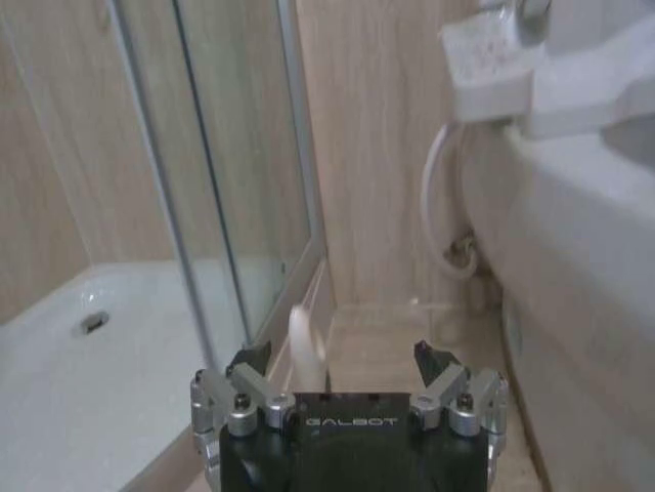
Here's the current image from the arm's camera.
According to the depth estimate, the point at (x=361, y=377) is 73.2 cm from the camera.
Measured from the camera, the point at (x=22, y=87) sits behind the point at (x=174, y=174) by 47.5 cm.
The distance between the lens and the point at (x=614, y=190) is 27.0 cm.
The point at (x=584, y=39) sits 38.3 cm from the camera.
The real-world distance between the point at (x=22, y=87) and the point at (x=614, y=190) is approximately 133.5 cm.
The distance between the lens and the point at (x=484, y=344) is 77.3 cm.
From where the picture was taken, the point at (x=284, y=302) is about 77.2 cm away.
